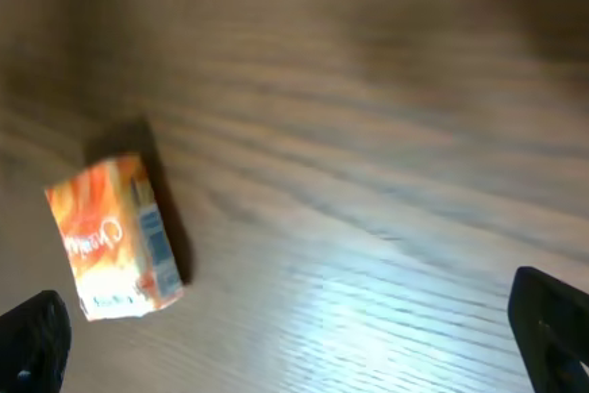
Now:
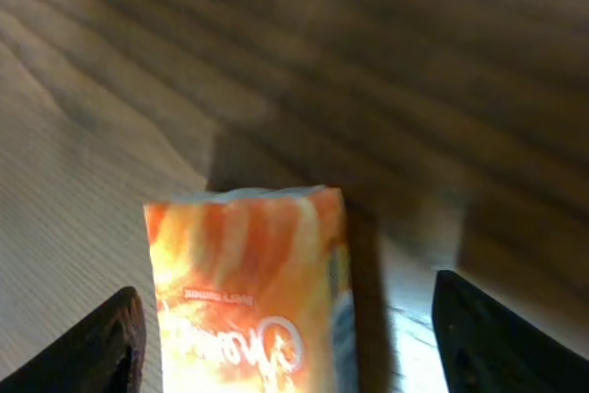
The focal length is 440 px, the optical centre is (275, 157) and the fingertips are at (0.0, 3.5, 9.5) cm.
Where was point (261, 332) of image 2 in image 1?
[103, 228]
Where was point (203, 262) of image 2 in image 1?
[73, 205]
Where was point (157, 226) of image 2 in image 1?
[51, 196]
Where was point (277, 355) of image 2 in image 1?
[112, 236]
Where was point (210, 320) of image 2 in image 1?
[82, 232]
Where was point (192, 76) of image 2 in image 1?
[64, 119]
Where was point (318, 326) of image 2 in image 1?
[127, 217]
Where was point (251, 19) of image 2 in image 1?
[85, 82]
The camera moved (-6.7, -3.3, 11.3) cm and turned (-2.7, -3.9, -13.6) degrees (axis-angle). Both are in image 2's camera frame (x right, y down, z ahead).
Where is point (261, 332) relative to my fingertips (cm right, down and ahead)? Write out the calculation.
Same point in image 1: (103, 228)
Lens distortion: small
With the camera's turn undone = (103, 228) rotated by (2.7, 3.9, 13.6) degrees = (128, 168)
Shift in y = 168 − 332 = -164 px
Pixels from centre = 168 − 157 = 11 px
Depth = (focal length × move down − pixels from centre × move ahead) / shift = (440 × (-3.3) − 11 × 11.3) / (-164) = (-1452 − 124.3) / (-164) = -1576.3 / (-164) = 9.6 cm
Right of the camera = (x − centre x) × depth / focal length = (261 − 275) × 9.6 / 440 = -0.3 cm
Down from the camera = (y − centre y) × depth / focal length = (332 − 157) × 9.6 / 440 = 3.8 cm
From the fingertips = (right, down, depth) − fingertips = (-0.3, 3.8, 9.6) − (0.0, 3.5, 9.5) = (-0.3, 0.3, 0.1) cm
Between the fingers? yes
